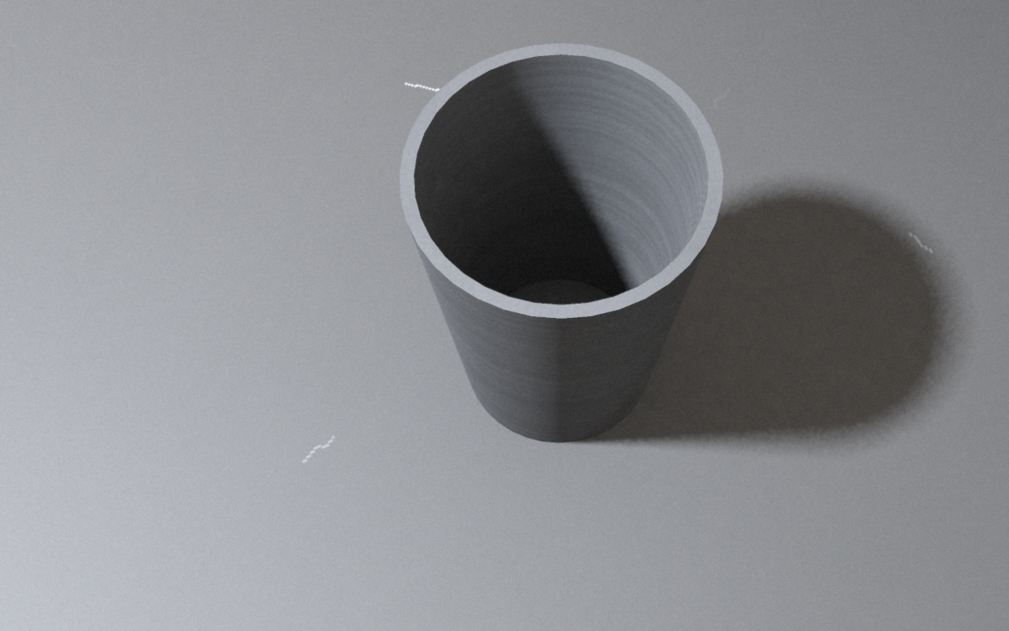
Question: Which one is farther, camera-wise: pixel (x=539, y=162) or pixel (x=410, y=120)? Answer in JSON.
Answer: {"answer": "pixel (x=410, y=120)"}

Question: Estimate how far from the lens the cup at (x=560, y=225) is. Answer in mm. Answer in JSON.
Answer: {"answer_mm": 400}

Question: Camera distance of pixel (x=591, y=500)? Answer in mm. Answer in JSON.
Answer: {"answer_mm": 395}

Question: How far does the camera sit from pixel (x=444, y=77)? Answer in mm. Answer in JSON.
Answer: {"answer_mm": 454}

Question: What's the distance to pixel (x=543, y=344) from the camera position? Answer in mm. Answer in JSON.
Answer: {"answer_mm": 336}

